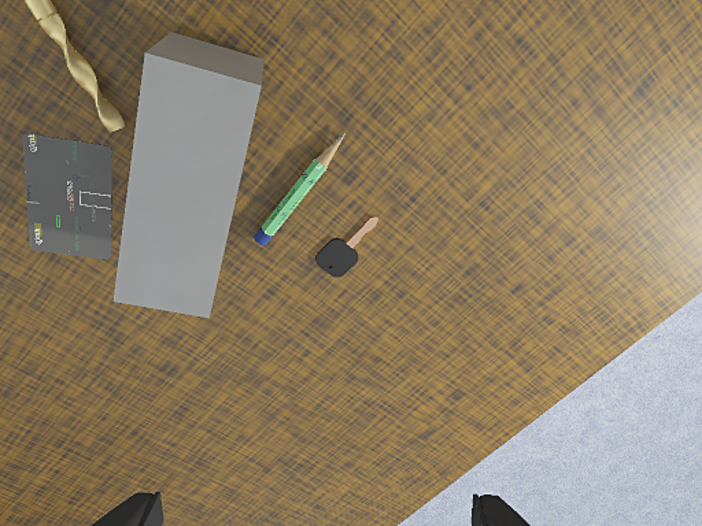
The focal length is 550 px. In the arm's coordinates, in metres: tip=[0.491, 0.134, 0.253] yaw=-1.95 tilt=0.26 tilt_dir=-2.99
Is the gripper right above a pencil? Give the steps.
Pencil: at (296, 193)
Where the gripper would land: (289, 151)
Error right in the image: about 0.003 m
Error up in the image: about -0.028 m
Image right, in the arm's axes = (cos(yaw), sin(yaw)) = (cos(-1.95), sin(-1.95)) = (-0.370, -0.929)
Image up, in the arm's axes = (-sin(yaw), cos(yaw)) = (0.929, -0.370)
Move = error right * image right + error up * image up = 0.003 * (-0.370, -0.929) + (-0.028) * (0.929, -0.370) = (-0.027, 0.008) m
Goal = tip + move = (0.491, 0.134) + (-0.027, 0.008) = (0.464, 0.142) m
Distance to move = sqrt((-0.027)^2 + 0.008^2) = 0.028 m
Lined up (within 0.02 m)? 0.028 >= 0.02, so no
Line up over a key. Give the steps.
Key: at (343, 251)
Where the gripper would land: (289, 151)
Error right in the image: about 0.036 m
Error up in the image: about -0.079 m
Image right, in the arm's axes = (cos(yaw), sin(yaw)) = (cos(-1.95), sin(-1.95)) = (-0.370, -0.929)
Image up, in the arm's axes = (-sin(yaw), cos(yaw)) = (0.929, -0.370)
Move = error right * image right + error up * image up = 0.036 * (-0.370, -0.929) + (-0.079) * (0.929, -0.370) = (-0.087, -0.004) m
Goal = tip + move = (0.491, 0.134) + (-0.087, -0.004) = (0.404, 0.130) m
Distance to move = sqrt((-0.087)^2 + (-0.004)^2) = 0.087 m
Already lined up (within 0.02 m)? 0.087 >= 0.02, so no
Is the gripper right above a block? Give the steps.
Block: at (185, 173)
Where the gripper would land: (289, 151)
Error right in the image: about -0.057 m
Error up in the image: about 0.016 m, after correcting for the viewing angle (in raw pixels, the point is below the landing spot)
Image right, in the arm's axes = (cos(yaw), sin(yaw)) = (cos(-1.95), sin(-1.95)) = (-0.370, -0.929)
Image up, in the arm's axes = (-sin(yaw), cos(yaw)) = (0.929, -0.370)
Move = error right * image right + error up * image up = -0.057 * (-0.370, -0.929) + 0.016 * (0.929, -0.370) = (0.036, 0.047) m
Goal = tip + move = (0.491, 0.134) + (0.036, 0.047) = (0.527, 0.181) m
Distance to move = sqrt(0.036^2 + 0.047^2) = 0.059 m
Lined up (within 0.02 m)? 0.059 >= 0.02, so no
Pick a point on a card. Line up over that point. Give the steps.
Card: at (69, 196)
Where the gripper would land: (289, 151)
Error right in the image: about -0.151 m
Error up in the image: about -0.026 m
Image right, in the arm's axes = (cos(yaw), sin(yaw)) = (cos(-1.95), sin(-1.95)) = (-0.370, -0.929)
Image up, in the arm's axes = (-sin(yaw), cos(yaw)) = (0.929, -0.370)
Move = error right * image right + error up * image up = -0.151 * (-0.370, -0.929) + (-0.026) * (0.929, -0.370) = (0.032, 0.150) m
Goal = tip + move = (0.491, 0.134) + (0.032, 0.150) = (0.523, 0.284) m
Distance to move = sqrt(0.032^2 + 0.150^2) = 0.153 m
Already lined up (within 0.02 m)? 0.153 >= 0.02, so no
